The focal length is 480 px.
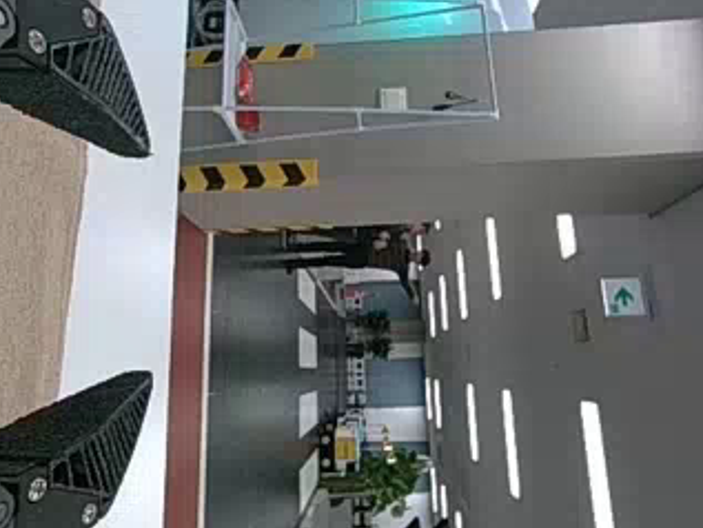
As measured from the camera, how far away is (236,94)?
2.021 metres

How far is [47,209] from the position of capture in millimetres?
326

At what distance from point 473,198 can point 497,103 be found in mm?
519

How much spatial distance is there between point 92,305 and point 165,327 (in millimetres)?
140

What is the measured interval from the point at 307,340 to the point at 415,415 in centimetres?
418.1

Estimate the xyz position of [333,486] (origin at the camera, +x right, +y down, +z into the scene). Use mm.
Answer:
(-300, 3726, 8035)

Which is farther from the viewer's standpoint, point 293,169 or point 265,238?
point 265,238

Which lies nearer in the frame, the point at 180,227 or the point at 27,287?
the point at 27,287

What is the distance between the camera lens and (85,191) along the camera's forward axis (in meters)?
0.395

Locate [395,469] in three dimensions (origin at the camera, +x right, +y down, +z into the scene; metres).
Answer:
(0.800, 3.717, 8.750)

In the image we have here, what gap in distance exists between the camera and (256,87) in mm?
2303

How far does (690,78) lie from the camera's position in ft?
7.135

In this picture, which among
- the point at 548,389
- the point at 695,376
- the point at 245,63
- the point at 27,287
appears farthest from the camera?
the point at 548,389

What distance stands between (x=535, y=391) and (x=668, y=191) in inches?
123.01

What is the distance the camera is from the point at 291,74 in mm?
2309

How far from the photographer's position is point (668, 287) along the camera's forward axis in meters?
2.757

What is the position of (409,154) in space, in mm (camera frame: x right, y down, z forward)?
(259, -497, 2183)

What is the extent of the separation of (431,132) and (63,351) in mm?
2049

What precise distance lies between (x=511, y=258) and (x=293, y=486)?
3809 mm

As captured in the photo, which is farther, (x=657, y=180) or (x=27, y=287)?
(x=657, y=180)

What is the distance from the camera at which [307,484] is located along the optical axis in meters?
6.860

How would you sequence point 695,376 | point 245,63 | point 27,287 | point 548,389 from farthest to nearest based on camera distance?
point 548,389 → point 695,376 → point 245,63 → point 27,287

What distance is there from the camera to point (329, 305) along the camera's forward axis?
34.506ft
